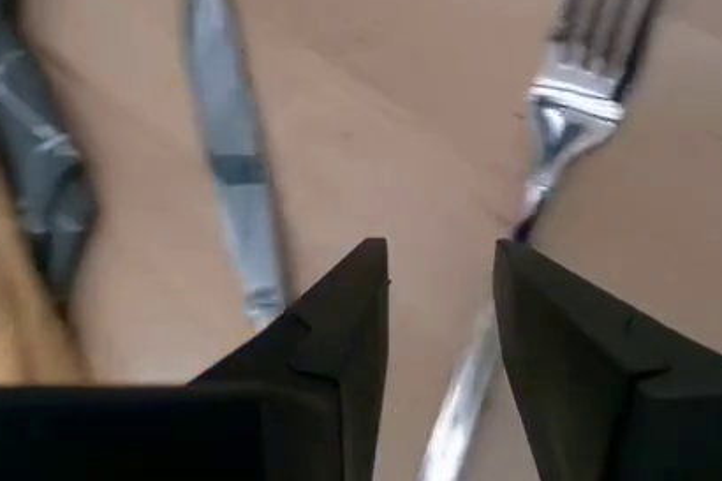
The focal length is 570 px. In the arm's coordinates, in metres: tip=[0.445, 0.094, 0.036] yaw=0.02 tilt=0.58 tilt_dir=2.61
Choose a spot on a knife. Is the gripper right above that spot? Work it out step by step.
Knife: at (229, 166)
Spot straight below the gripper: (504, 233)
Offset right in the picture: about -0.083 m
Offset up in the picture: about 0.014 m
Picture right, in the arm's axes = (cos(yaw), sin(yaw)) = (cos(0.02), sin(0.02)) = (1.000, 0.020)
Picture up, in the arm's axes = (-sin(yaw), cos(yaw)) = (-0.020, 1.000)
Move = offset right * picture right + offset up * picture up = -0.083 * (1.000, 0.020) + 0.014 * (-0.020, 1.000) = (-0.083, 0.012) m
Target = tip + move = (0.445, 0.094) + (-0.083, 0.012) = (0.362, 0.106) m
Length of the move = sqrt((-0.083)^2 + 0.012^2) = 0.084 m
Lined up (within 0.02 m)? 0.084 >= 0.02, so no
